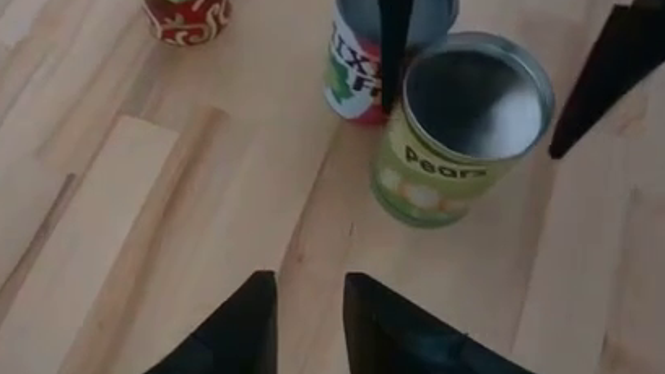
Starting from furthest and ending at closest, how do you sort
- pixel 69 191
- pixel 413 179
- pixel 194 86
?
pixel 194 86 > pixel 69 191 > pixel 413 179

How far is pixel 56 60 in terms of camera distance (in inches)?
13.76

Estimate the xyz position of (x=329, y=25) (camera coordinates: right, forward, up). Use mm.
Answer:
(-3, 382, 115)

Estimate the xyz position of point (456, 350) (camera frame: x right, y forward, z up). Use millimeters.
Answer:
(16, 72, -22)

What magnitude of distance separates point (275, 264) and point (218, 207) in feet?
0.166

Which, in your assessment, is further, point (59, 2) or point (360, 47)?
point (59, 2)

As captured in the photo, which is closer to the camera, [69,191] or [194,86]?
[69,191]

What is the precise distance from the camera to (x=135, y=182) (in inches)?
12.72

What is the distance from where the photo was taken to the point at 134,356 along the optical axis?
286 mm

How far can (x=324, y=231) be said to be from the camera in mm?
326

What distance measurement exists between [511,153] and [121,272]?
22.3 centimetres

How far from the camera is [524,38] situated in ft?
1.296

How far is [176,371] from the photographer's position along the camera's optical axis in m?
0.061

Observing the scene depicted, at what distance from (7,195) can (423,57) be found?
26.1 centimetres

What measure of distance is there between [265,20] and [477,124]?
19.1 centimetres

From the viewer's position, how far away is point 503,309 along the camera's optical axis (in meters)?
0.321

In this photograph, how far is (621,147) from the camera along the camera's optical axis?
1.213 feet

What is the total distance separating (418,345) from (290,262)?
247 mm

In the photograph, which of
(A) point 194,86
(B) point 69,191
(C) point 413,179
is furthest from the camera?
(A) point 194,86

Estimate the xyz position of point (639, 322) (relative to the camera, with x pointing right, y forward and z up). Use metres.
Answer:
(0.179, 0.328, -0.080)

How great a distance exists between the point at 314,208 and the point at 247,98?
9.0 centimetres

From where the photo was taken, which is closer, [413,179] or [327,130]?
[413,179]

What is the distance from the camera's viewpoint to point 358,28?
0.284 metres
